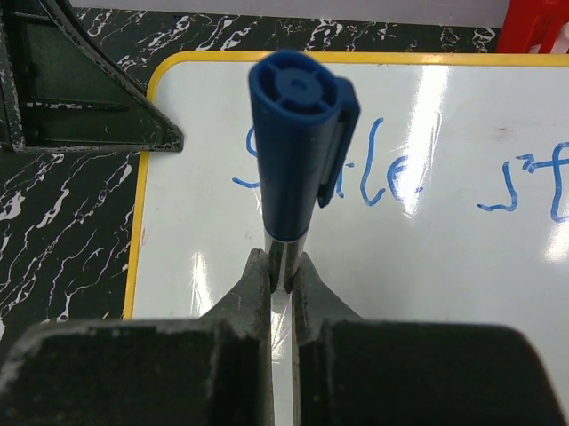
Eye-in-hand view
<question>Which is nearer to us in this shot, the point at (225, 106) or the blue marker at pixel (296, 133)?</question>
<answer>blue marker at pixel (296, 133)</answer>
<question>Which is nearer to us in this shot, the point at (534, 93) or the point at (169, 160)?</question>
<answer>point at (534, 93)</answer>
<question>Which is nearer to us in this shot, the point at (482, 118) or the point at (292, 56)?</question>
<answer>point at (292, 56)</answer>
